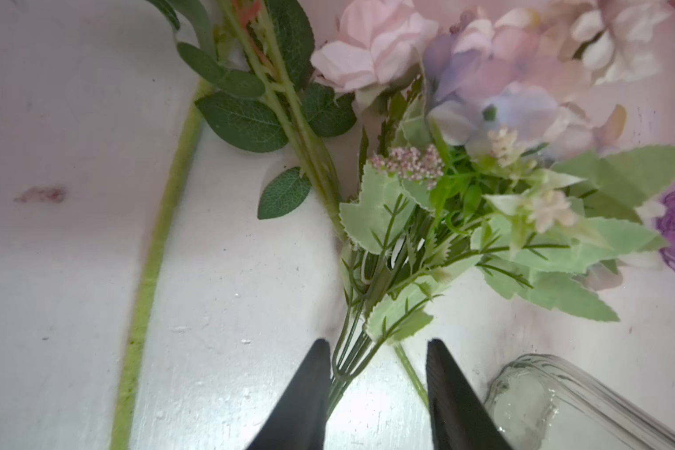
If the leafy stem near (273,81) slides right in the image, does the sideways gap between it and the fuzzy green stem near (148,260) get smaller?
no

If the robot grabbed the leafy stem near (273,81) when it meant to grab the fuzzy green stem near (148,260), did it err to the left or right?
right

